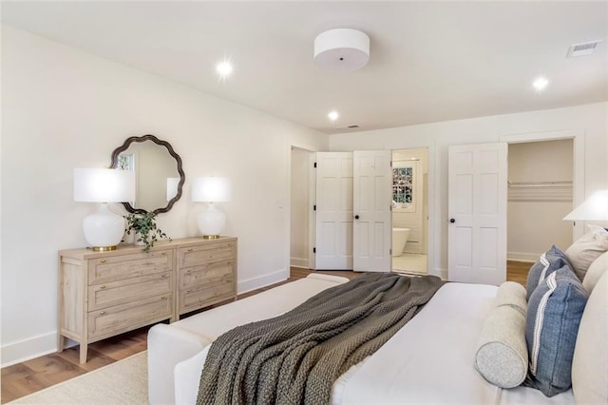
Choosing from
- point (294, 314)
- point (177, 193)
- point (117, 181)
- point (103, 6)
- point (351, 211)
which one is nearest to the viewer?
point (294, 314)

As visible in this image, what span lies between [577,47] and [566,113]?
7.09 feet

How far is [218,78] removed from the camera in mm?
3363

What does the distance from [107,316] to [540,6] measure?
11.9 ft

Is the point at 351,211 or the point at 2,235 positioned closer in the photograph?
the point at 2,235

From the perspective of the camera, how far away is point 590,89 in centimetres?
364

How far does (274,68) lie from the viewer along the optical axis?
3.10m

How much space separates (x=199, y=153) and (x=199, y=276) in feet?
4.47

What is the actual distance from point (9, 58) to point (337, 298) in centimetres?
282

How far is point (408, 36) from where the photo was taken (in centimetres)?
247

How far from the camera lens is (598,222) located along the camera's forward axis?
4246 mm

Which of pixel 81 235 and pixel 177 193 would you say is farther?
pixel 177 193

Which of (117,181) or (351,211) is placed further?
(351,211)

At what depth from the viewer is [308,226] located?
5953 mm

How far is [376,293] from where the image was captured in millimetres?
2070

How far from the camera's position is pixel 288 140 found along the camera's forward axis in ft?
16.8

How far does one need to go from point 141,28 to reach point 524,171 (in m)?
6.77

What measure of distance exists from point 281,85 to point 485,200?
3.28 metres

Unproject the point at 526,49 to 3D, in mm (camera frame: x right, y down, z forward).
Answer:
(1773, -1213, 2678)

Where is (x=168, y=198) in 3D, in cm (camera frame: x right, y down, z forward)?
(-139, -4, 346)

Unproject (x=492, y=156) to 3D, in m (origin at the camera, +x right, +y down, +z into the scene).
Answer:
(2.64, -0.64, 4.70)

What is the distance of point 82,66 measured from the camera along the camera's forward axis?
9.11ft

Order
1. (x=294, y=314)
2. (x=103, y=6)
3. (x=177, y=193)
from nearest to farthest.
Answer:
(x=294, y=314), (x=103, y=6), (x=177, y=193)
